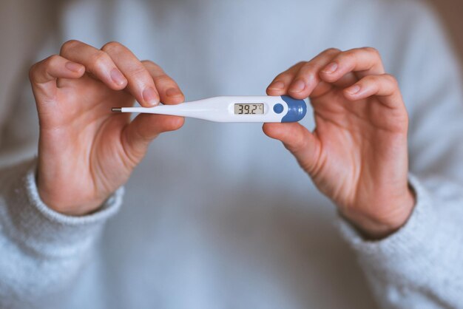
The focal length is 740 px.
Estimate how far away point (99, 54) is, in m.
0.475
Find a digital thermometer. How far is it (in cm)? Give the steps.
Location: (231, 109)
Edges: (112, 109), (305, 109)
Apparent span = 305 - 112 = 193 px
Physical span: about 12.6 cm
Depth = focal length * physical span / apparent span = 740 * 12.6 / 193 = 48.3 cm
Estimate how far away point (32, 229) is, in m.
0.536
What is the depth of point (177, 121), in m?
0.477
